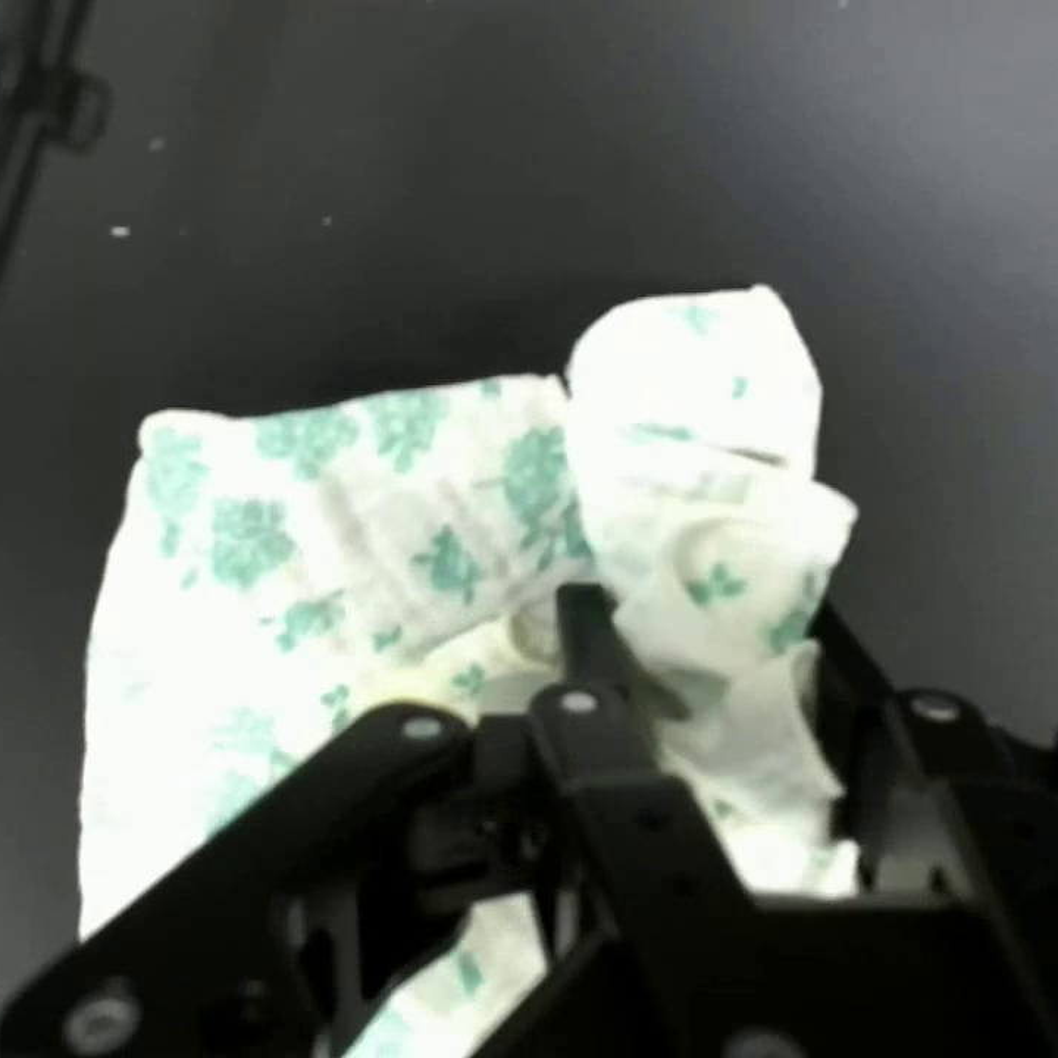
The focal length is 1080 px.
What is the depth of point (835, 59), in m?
0.147
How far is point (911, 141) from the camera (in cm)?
15.1
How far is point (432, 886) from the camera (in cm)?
11.9
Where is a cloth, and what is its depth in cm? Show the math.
Pixel: (350, 545)
Edges: (93, 626), (823, 589)
Size in pixels = √((823 - 93)² + (626 - 589)²) = 731 px
Actual size ≈ 10.2 cm
Distance from the camera = focal length · actual size / size in pixels = 1080 · 10.2 / 731 = 15.1 cm
